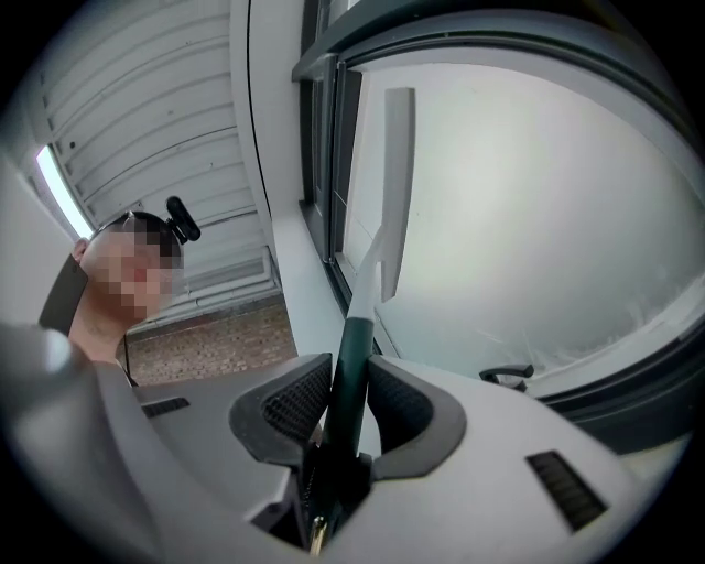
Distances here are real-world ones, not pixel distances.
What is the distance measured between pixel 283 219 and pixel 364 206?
0.796 metres

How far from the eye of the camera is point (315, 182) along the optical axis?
46.43 inches

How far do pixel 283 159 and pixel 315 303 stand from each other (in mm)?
1050

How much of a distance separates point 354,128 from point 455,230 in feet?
1.545

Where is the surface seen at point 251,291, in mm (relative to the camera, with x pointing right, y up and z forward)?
(-1110, -178, 1731)

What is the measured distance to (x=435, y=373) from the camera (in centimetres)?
6.7

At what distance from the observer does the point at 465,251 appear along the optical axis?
286 mm

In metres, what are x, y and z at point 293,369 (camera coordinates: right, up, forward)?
(-0.027, -0.045, 0.071)

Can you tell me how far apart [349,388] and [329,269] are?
0.794 metres

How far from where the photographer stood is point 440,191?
0.298 m

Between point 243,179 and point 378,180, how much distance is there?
53.30 inches

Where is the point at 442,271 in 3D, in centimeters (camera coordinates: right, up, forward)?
(21.4, 1.0, 35.3)

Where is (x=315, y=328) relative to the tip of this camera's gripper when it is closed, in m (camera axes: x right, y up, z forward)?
(-0.141, -0.180, 0.597)

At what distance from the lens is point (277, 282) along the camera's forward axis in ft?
5.911

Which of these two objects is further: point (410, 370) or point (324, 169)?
point (324, 169)

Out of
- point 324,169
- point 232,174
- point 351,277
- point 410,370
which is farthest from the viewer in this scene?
point 232,174

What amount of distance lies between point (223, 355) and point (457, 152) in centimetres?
228.9

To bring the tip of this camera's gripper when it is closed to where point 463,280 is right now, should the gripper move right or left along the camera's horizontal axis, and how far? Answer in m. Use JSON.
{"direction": "right", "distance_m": 0.244}

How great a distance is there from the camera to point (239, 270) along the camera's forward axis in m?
1.856

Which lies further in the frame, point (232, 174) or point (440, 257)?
point (232, 174)

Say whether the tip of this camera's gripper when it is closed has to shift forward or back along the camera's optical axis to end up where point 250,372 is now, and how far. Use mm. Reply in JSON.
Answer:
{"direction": "back", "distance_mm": 45}

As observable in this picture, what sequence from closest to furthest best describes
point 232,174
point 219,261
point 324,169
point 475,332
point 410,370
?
point 410,370 < point 475,332 < point 324,169 < point 232,174 < point 219,261

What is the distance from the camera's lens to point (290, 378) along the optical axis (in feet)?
0.212

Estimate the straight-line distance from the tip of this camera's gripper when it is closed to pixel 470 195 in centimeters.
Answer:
32.7

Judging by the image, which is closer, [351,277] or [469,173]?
[469,173]

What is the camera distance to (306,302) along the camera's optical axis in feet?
2.545

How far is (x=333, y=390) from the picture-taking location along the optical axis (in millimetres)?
92
